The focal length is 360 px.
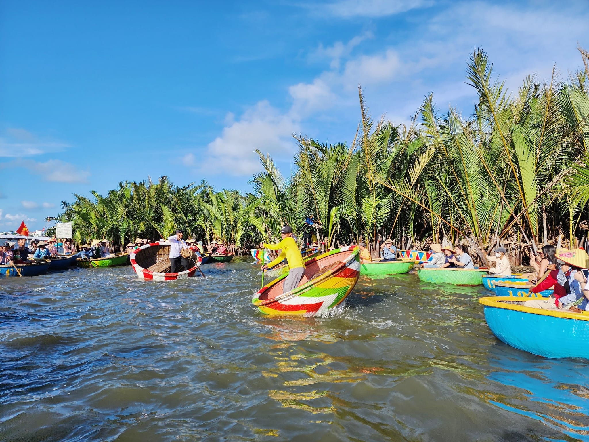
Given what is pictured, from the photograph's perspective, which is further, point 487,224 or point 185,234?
point 185,234

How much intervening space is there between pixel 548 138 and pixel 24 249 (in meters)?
22.4

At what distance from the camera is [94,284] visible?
42.9 feet

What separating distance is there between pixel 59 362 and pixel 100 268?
15712mm

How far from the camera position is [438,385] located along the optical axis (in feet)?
14.0

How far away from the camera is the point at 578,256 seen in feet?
17.6

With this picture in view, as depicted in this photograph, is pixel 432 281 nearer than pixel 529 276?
No

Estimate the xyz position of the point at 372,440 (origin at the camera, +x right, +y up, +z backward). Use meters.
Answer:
(0.72, -2.01, -3.27)

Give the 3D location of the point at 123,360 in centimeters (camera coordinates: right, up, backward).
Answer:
(-254, -208, -530)

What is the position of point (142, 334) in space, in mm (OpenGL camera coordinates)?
(-2846, -2115, -6668)

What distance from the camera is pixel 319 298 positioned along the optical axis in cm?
726

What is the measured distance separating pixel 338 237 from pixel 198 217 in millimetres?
13741

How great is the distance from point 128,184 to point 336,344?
26.6 meters

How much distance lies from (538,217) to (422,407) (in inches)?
603

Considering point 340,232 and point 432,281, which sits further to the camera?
point 340,232

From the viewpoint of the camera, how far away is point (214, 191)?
3077cm

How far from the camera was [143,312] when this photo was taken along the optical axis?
838cm

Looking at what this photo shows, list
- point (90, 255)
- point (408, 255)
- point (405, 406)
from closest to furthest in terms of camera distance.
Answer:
point (405, 406)
point (408, 255)
point (90, 255)

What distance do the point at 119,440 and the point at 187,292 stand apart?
26.1 ft

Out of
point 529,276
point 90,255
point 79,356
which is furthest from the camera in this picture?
point 90,255

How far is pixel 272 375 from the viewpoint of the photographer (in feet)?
15.4

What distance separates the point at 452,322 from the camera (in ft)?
23.1

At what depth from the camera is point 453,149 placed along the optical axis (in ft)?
44.1
